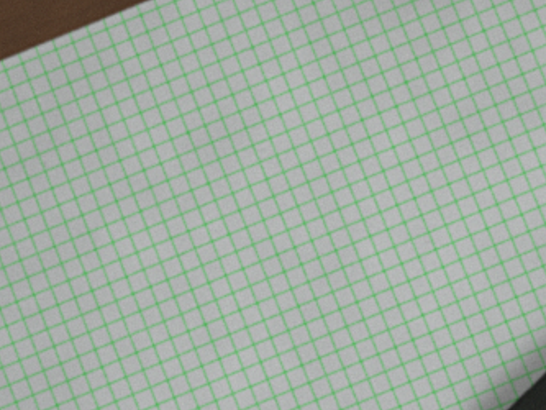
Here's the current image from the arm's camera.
In camera coordinates, point (345,22) has a depth of 31.0 cm.
As far as I can tell, point (366,186) is 29.9 cm from the camera.
Straight-line distance, point (453,176) to point (136,304): 19.3 cm.
Point (136,304) sits 31.6 cm from the camera.
The estimated depth of point (118,409) from the camera is 31.2 cm.
Point (313,76) appears at a camera distance of 31.0 cm.
The distance separating point (345,22) and point (366,186) is roughly 9.5 cm.
